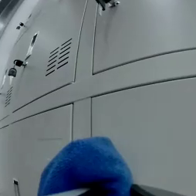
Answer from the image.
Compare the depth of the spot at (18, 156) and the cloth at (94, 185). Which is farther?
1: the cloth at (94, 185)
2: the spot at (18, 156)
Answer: 2
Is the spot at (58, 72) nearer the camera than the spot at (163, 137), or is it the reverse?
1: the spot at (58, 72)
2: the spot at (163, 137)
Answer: 2
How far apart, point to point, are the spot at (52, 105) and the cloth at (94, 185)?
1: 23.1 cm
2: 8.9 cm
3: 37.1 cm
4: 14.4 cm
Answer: 4
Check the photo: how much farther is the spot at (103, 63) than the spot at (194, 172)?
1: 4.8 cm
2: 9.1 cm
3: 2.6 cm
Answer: 2
